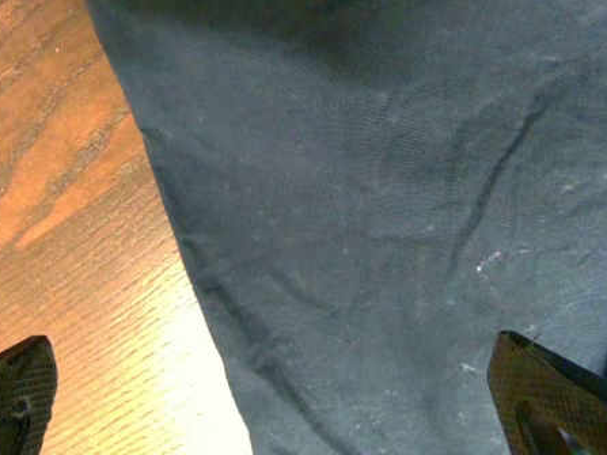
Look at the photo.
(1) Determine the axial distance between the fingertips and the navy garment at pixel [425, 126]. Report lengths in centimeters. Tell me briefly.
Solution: The navy garment: 9.5 centimeters.
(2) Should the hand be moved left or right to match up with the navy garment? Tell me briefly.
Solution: right
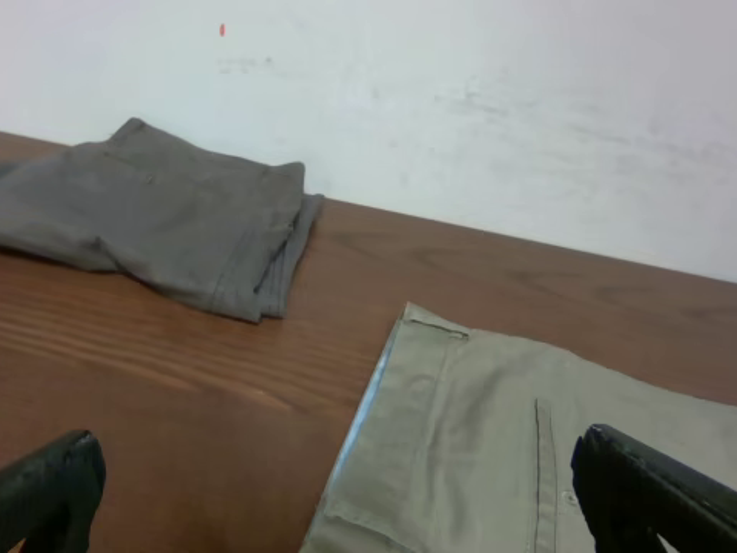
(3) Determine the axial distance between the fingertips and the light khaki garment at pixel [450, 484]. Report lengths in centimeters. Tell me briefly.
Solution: The light khaki garment: 13.7 centimeters.
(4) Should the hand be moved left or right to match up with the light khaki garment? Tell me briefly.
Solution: right
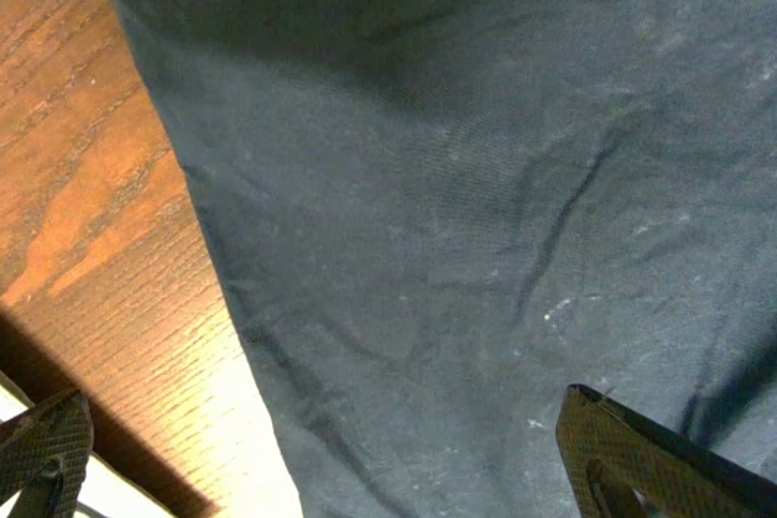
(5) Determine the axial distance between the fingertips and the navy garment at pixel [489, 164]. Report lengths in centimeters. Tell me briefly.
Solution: The navy garment: 9.6 centimeters.
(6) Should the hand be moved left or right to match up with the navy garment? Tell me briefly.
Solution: right
